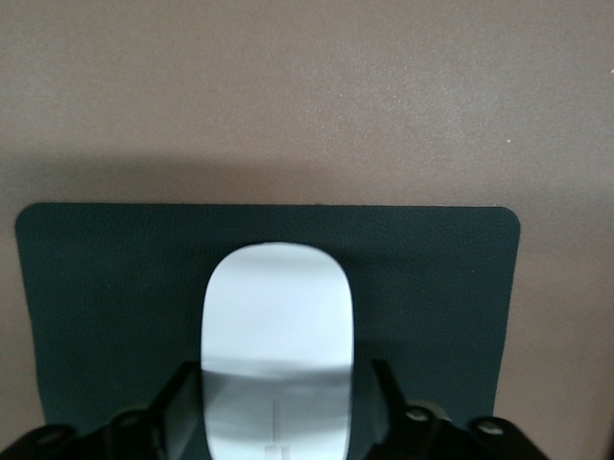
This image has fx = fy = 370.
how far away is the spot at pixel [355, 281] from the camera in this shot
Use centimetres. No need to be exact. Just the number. 16
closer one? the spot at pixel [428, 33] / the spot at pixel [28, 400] spot at pixel [428, 33]
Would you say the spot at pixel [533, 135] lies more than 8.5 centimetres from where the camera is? yes
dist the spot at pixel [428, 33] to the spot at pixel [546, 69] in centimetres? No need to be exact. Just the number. 5
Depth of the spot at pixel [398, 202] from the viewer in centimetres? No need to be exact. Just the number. 15
